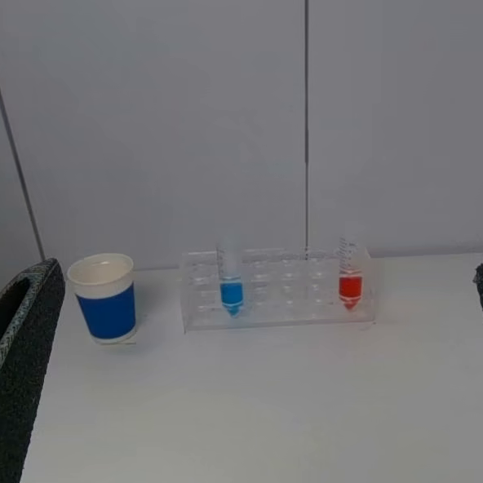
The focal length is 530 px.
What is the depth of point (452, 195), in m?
0.756
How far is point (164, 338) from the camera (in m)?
0.650
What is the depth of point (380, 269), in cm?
76.3
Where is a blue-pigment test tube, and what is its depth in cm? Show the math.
Pixel: (228, 254)
Edge pixels: (226, 236), (234, 316)
Size in the image = sqrt((234 - 226)^2 + (316 - 236)^2) = 80 px
True size ≈ 10.7 cm
Distance = focal length * true size / size in the image = 530 * 10.7 / 80 = 70.9 cm
